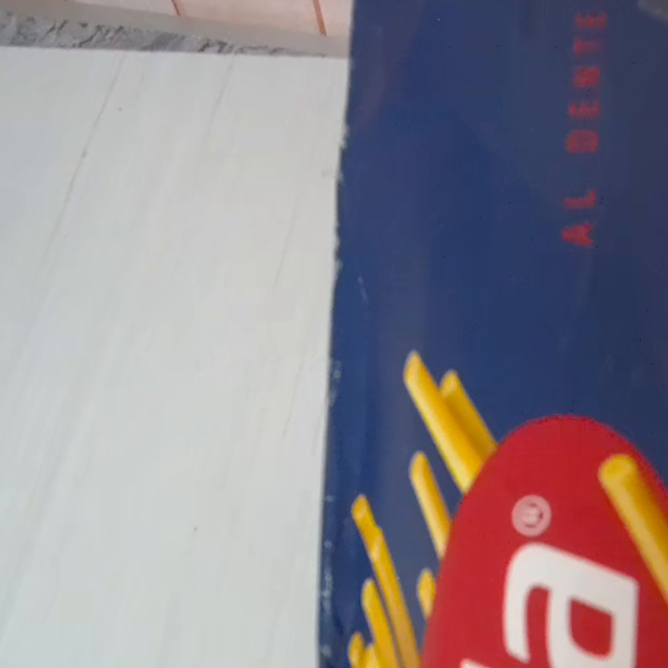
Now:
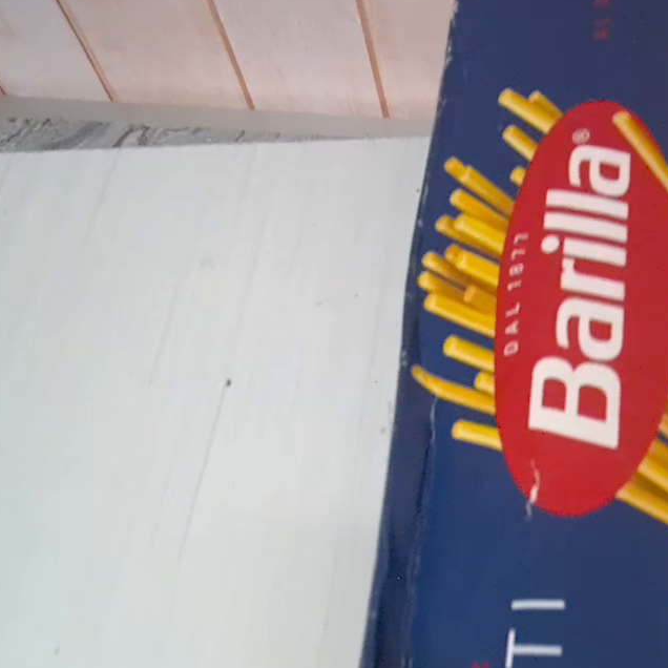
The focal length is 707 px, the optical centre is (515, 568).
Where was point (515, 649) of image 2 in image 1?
moved
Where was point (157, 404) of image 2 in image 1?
[285, 305]
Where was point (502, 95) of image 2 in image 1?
moved
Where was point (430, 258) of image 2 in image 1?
moved
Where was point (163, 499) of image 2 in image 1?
[295, 394]
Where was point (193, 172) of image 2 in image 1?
[312, 84]
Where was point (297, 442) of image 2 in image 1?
hidden
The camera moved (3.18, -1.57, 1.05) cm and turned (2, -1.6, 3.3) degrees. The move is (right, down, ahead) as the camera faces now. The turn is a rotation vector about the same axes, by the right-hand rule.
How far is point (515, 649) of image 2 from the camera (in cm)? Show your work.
Match in image 1: it moved, so can't triangulate
Estimated depth ≈ 10.4 cm
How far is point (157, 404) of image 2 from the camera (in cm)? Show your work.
Match in image 1: (285, 305)
Lens distortion: small, but non-square pixels can throw off triangulation
Estimated depth ≈ 17.7 cm
